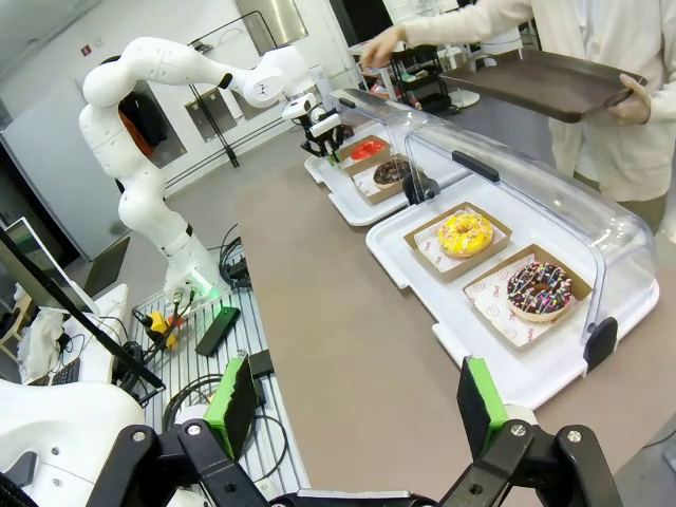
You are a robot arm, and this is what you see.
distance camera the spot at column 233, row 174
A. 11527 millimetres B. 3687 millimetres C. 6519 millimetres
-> B
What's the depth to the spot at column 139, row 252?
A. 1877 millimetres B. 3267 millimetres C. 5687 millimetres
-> B
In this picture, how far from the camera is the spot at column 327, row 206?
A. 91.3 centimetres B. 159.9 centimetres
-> A
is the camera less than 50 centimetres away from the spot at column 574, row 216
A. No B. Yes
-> B
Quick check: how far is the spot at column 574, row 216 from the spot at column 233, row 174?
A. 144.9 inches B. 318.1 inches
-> A
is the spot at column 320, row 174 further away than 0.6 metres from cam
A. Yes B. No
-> A
